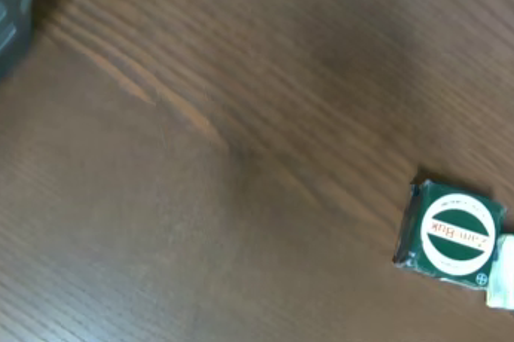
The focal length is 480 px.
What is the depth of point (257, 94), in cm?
34.5
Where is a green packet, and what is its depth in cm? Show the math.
Position in the image: (450, 228)
Edges: (403, 221), (493, 246)
Apparent size = sqrt((493 - 403)^2 + (246 - 221)^2) = 93 px
Physical size ≈ 6.4 cm
Depth = focal length * physical size / apparent size = 480 * 6.4 / 93 = 33.0 cm
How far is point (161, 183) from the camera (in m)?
0.33
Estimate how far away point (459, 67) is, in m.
0.37
